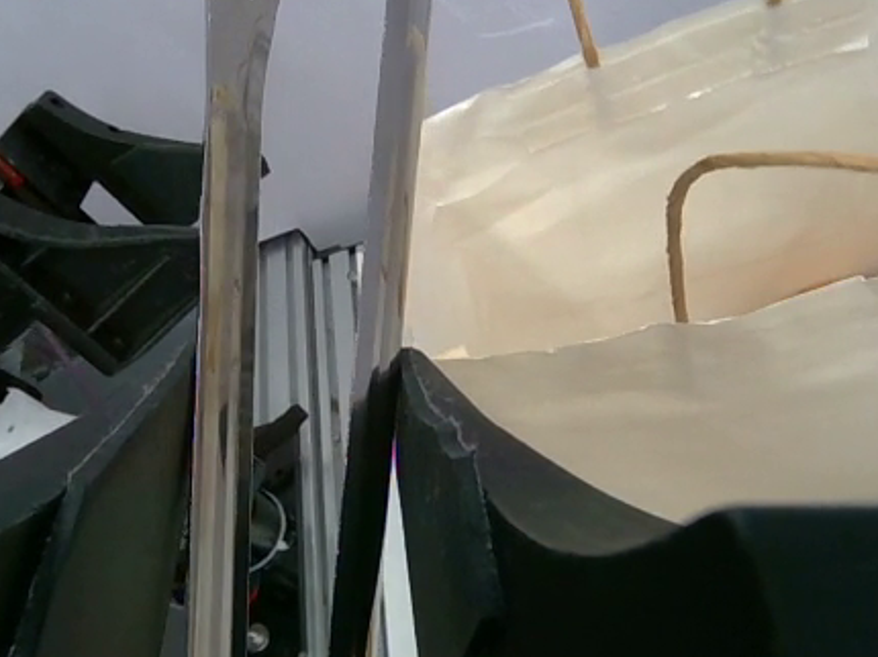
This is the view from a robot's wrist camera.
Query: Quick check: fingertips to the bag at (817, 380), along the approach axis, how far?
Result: 76 mm
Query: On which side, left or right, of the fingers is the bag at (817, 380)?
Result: right
